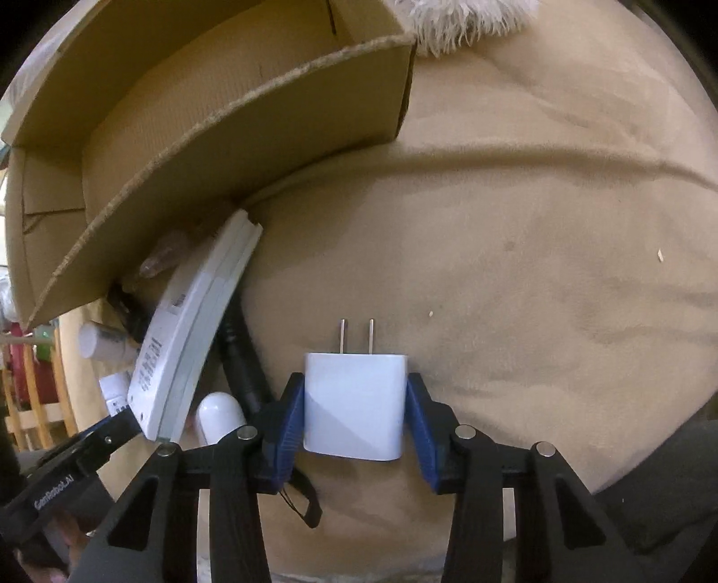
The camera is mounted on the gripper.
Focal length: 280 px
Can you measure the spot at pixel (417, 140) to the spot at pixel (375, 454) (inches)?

5.6 inches.

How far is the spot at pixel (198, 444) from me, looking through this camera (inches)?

5.3 inches.

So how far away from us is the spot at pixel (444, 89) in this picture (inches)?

4.5 inches.

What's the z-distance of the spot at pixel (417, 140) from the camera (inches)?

4.5 inches.

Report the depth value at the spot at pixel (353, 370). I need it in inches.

4.1 inches.

